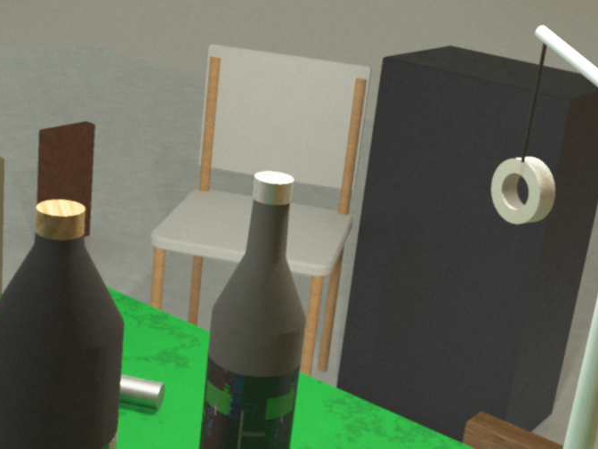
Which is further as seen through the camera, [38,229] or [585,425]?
[585,425]

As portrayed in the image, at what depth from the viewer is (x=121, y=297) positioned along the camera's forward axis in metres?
1.29

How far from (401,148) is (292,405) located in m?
1.73

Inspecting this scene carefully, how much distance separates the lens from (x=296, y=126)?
2.72 metres

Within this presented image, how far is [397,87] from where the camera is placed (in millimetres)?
2505

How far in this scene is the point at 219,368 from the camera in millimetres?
832

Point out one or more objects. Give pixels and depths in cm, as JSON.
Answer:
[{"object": "bottle", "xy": [256, 335], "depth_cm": 81.0}]

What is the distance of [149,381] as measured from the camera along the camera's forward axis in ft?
3.43

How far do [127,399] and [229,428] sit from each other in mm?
230

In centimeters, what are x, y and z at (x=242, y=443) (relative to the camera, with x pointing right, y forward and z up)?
(-4.5, 84.2, -17.5)

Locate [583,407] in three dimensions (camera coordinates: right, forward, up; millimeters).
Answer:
(233, 871, -150)

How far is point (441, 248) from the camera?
99.52 inches

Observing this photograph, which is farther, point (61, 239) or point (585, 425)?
point (585, 425)

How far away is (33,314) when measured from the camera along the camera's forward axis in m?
0.65

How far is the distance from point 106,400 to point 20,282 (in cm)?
9.5

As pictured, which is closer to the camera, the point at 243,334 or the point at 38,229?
the point at 38,229

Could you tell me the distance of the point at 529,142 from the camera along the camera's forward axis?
2340 mm

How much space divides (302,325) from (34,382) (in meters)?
0.25
